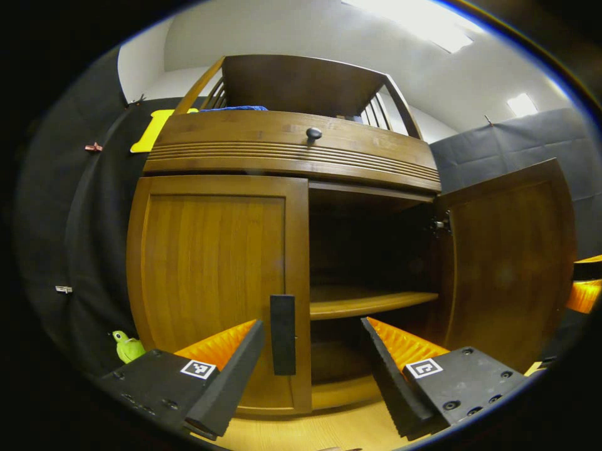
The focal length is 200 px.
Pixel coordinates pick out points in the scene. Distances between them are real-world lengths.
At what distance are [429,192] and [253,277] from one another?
35.9 cm

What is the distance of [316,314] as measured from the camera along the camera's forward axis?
0.843 feet

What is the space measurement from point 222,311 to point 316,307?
144 mm

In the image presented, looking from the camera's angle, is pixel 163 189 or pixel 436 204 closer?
pixel 163 189

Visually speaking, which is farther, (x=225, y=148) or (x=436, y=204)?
(x=436, y=204)

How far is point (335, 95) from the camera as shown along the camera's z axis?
2.115 feet

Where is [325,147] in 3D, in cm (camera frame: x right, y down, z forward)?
(3.9, -14.6, 30.6)

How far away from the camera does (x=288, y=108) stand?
73.0 centimetres

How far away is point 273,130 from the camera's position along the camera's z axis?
30.0 cm

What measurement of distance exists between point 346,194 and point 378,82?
2.115 ft

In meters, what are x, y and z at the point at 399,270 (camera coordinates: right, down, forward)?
(0.236, 0.124, 0.431)

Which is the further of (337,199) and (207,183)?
(337,199)

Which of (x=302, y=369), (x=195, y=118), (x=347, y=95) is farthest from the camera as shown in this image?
(x=347, y=95)

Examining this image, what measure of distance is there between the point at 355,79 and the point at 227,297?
851 millimetres

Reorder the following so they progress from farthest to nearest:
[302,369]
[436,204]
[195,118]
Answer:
[436,204], [195,118], [302,369]

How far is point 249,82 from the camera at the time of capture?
56.7 cm

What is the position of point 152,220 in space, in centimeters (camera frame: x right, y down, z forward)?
(-22.1, -0.9, 23.9)

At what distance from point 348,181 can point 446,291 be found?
0.29 meters

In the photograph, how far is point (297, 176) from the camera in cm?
29.6

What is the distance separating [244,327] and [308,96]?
0.87 metres

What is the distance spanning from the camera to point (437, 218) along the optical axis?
325 millimetres

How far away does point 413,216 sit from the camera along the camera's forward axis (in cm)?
39.9

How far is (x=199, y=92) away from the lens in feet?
1.17
